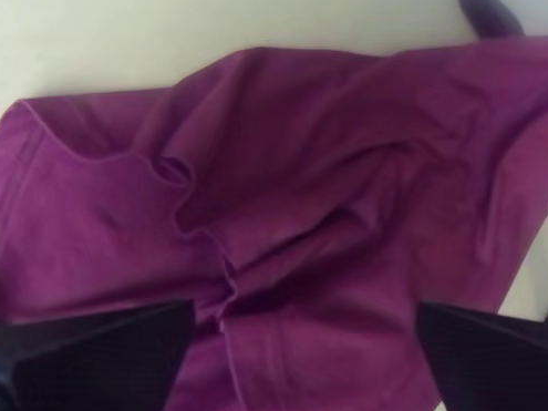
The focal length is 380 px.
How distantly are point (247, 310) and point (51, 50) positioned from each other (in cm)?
16.0

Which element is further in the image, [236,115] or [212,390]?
[236,115]

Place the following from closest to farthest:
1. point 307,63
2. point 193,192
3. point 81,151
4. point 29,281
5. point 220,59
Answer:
point 29,281
point 81,151
point 193,192
point 220,59
point 307,63

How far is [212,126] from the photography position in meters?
0.183

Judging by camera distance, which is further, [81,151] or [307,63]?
[307,63]

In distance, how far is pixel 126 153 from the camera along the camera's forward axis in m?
0.161

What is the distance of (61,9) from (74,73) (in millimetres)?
41

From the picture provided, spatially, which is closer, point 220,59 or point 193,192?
point 193,192

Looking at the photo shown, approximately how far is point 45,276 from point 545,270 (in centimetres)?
61.1

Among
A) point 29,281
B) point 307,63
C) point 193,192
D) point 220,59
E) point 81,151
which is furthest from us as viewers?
point 307,63

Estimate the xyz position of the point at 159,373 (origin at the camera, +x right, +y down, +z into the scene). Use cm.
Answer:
(-2.9, 4.2, 8.6)

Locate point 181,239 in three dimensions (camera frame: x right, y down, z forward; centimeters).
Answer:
(-4.3, 1.5, 17.1)

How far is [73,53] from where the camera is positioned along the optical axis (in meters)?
0.157

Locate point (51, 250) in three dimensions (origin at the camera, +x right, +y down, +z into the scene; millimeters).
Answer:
(-92, 18, 137)

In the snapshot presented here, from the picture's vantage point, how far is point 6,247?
4.94 inches

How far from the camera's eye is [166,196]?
0.170 meters

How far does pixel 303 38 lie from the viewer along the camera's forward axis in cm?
25.0

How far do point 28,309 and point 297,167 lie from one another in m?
0.155

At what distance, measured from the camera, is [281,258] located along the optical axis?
0.186 meters

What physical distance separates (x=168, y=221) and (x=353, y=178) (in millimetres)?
112

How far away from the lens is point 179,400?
5.95 inches

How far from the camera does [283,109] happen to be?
8.62 inches

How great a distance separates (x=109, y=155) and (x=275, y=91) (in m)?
0.106
